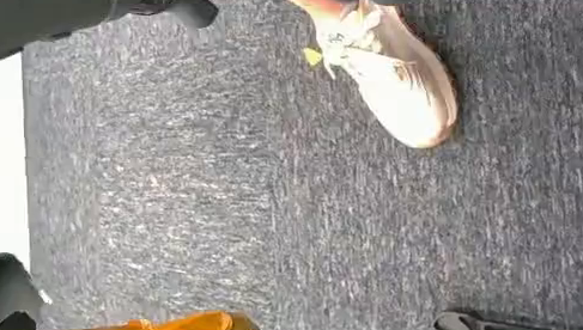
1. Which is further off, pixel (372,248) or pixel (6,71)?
pixel (6,71)
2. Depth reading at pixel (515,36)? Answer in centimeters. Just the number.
50.9
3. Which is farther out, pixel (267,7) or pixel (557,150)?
pixel (267,7)
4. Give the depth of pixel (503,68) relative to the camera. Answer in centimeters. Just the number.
51.8
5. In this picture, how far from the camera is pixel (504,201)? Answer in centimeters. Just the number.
52.9
